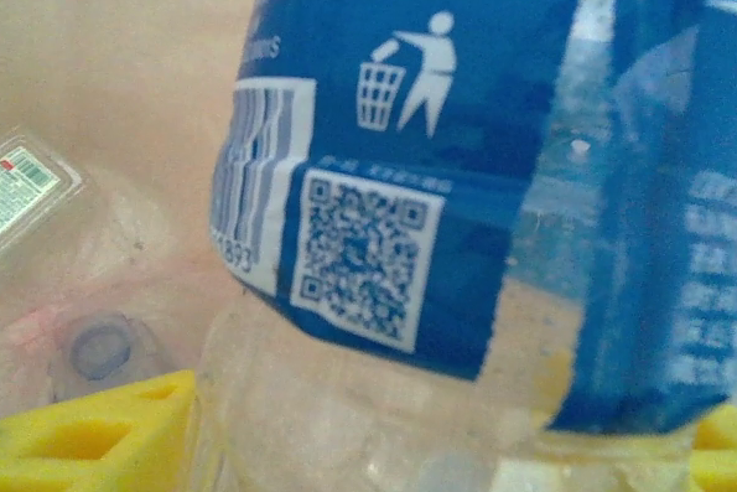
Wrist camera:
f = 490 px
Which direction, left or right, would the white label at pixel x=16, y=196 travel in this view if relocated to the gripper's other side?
right
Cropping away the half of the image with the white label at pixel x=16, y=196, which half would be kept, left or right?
right
